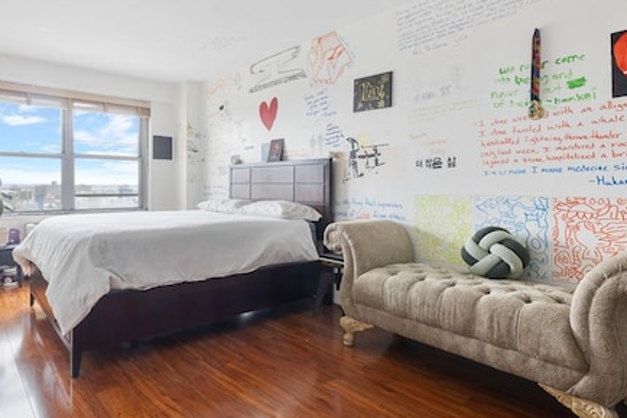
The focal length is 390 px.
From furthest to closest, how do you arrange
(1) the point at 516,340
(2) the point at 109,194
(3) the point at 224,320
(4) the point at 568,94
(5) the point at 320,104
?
1. (2) the point at 109,194
2. (5) the point at 320,104
3. (3) the point at 224,320
4. (4) the point at 568,94
5. (1) the point at 516,340

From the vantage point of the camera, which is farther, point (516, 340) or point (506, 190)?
point (506, 190)

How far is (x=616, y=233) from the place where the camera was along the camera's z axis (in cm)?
225

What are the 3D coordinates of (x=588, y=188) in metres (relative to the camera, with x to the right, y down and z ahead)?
(1.43, -0.11, 2.33)

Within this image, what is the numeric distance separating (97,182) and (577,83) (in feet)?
15.2

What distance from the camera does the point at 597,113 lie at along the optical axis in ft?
7.51

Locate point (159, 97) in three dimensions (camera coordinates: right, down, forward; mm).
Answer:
(-2039, -1464, 4827)

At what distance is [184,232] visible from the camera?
8.09ft

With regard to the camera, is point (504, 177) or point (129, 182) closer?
point (504, 177)

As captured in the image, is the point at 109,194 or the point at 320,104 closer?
the point at 320,104

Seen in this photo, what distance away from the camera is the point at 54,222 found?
2.65 m

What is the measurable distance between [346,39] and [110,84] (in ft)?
9.48

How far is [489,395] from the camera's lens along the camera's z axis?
2.13 m

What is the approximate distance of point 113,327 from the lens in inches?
84.1

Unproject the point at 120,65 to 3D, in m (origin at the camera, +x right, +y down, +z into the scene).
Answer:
(-2.20, -1.62, 4.08)

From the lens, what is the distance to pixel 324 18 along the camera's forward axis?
3.21 metres

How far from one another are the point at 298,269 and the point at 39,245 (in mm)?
1921

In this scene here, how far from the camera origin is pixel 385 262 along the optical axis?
274 centimetres

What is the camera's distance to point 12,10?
2.65 meters

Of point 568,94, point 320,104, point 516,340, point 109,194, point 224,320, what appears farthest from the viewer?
point 109,194

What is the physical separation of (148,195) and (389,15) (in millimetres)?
3537

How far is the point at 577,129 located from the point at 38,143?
4.82 meters

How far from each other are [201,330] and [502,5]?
114 inches
